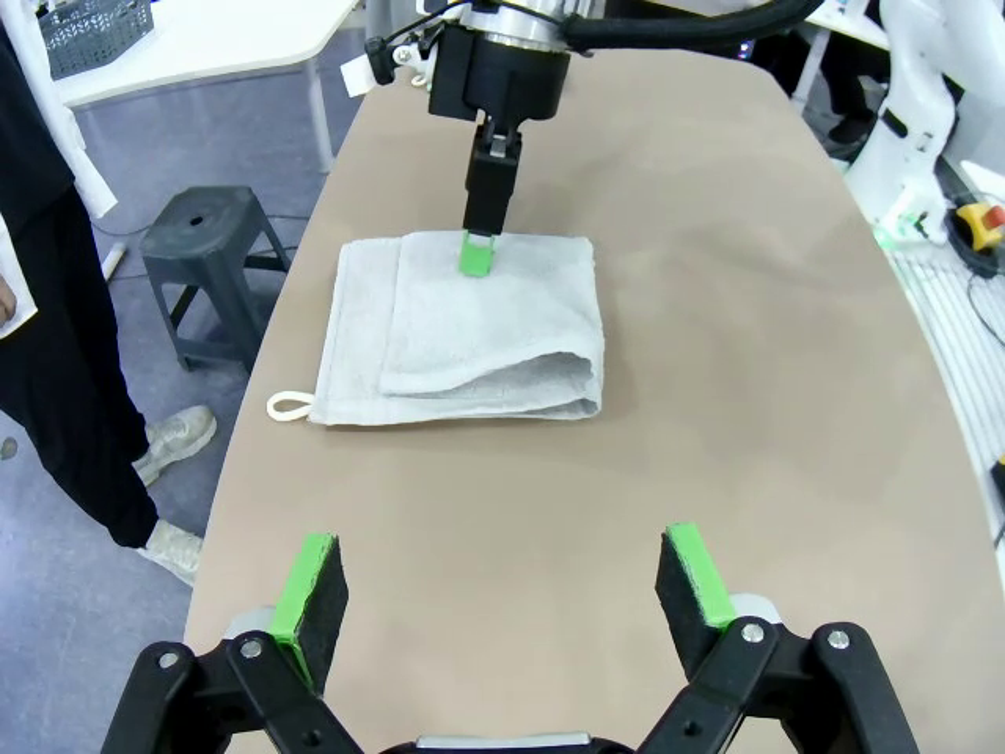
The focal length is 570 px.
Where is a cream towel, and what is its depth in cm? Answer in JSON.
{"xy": [473, 340], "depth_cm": 42.0}
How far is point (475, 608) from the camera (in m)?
0.312
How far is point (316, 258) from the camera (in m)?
0.469
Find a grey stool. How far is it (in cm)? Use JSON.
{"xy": [212, 236], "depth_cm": 114.8}
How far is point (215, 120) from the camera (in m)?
2.249
